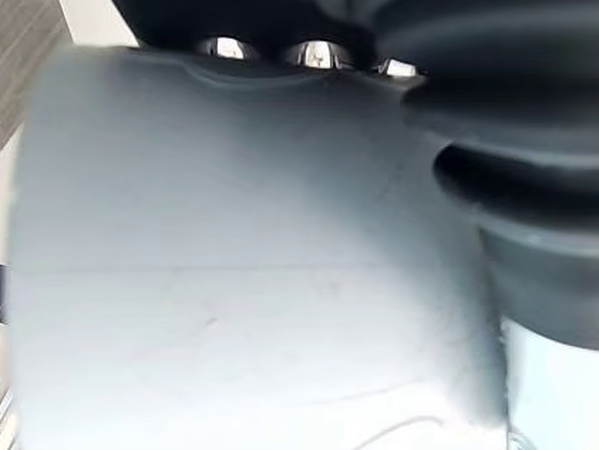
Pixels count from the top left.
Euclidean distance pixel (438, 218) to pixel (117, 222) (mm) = 54
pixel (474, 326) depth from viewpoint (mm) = 73
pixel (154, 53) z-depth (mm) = 85
